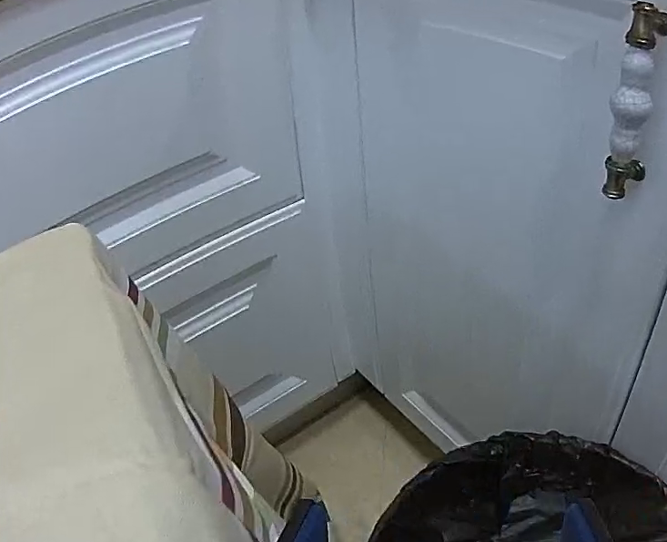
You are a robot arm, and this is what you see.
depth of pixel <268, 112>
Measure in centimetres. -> About 56.5 cm.
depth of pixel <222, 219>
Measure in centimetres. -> About 59.2 cm.
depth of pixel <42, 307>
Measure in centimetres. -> About 26.2 cm.
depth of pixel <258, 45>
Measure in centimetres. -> About 51.8 cm.
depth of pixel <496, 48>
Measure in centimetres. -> About 36.0 cm.
